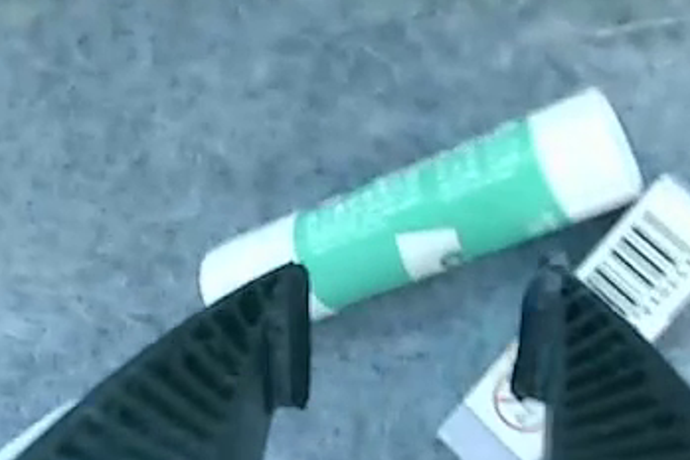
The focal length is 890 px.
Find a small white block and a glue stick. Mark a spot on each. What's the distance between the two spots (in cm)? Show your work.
Small white block: at (661, 251), depth ≈ 14.0 cm
Glue stick: at (418, 206), depth ≈ 15.3 cm
Gap across the image ≈ 3.8 cm
Depth gap = 15.3 - 14.0 = 1.3 cm
Straight-line distance = √(gap across the image² + depth gap²) = √(3.8² + 1.3²) = 4.0 cm
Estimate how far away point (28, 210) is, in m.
0.206
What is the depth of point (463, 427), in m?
0.154
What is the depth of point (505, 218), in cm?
14.7
